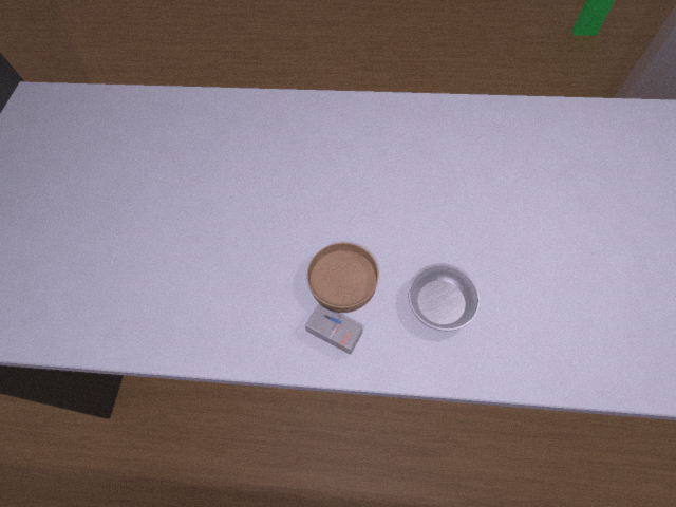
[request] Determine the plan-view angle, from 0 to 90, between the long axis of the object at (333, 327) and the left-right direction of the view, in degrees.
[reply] 29°
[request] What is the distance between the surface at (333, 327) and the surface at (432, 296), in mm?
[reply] 171 millimetres
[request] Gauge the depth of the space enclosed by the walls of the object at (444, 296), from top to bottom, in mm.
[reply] 24 millimetres
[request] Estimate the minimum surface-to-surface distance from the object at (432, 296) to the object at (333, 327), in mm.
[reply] 81 millimetres
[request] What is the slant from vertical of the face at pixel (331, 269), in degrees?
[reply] 90°
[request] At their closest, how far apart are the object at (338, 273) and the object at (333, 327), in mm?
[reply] 6 millimetres
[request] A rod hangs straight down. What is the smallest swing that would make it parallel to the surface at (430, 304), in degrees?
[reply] 90°
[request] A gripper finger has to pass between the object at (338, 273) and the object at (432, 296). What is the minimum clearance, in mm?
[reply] 50 millimetres
